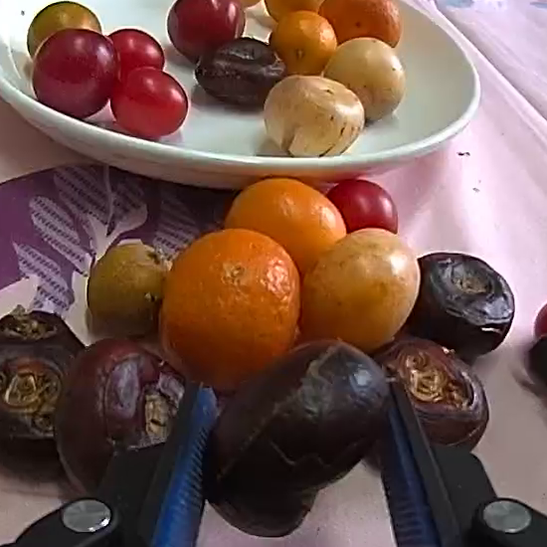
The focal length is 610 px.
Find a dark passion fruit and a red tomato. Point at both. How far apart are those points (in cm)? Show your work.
Dark passion fruit: at (299, 424), depth ~ 10.5 cm
Red tomato: at (150, 100), depth ~ 23.6 cm
Gap across the image ~ 10.8 cm
Depth gap = 23.6 - 10.5 = 13.1 cm
Total distance = sqrt(gap across the image**2 + depth gap**2) = sqrt(10.8**2 + 13.1**2) = 17.0 cm
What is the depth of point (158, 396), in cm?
14.6
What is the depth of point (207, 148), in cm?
25.8
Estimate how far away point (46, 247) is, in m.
0.210
